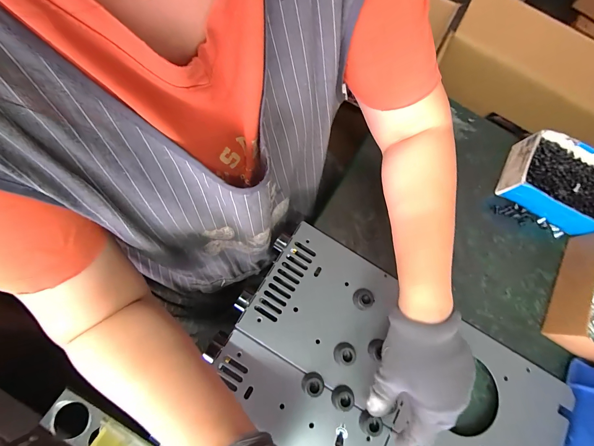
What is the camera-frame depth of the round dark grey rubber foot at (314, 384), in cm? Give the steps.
Opposite edges: (312, 372), (312, 397)
Actual size across the line of sight ≈ 2.7 cm
Size in pixels = 397 - 372 = 25 px
Focal length ≈ 290 px
Distance from the camera = focal length × actual size / size in pixels = 290 × 2.7 / 25 = 31.3 cm
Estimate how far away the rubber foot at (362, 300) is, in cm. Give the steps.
Opposite edges: (352, 299), (374, 299)
Actual size across the line of sight ≈ 2.6 cm
Size in pixels = 374 - 352 = 22 px
Distance from the camera = focal length × actual size / size in pixels = 290 × 2.6 / 22 = 34.3 cm
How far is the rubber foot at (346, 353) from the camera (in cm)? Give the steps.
Opposite edges: (344, 342), (344, 365)
Actual size across the line of sight ≈ 2.6 cm
Size in pixels = 365 - 342 = 23 px
Distance from the camera = focal length × actual size / size in pixels = 290 × 2.6 / 23 = 32.8 cm
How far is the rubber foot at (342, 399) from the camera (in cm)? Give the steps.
Opposite edges: (343, 384), (343, 411)
Actual size across the line of sight ≈ 2.9 cm
Size in pixels = 411 - 384 = 27 px
Distance from the camera = focal length × actual size / size in pixels = 290 × 2.9 / 27 = 31.1 cm
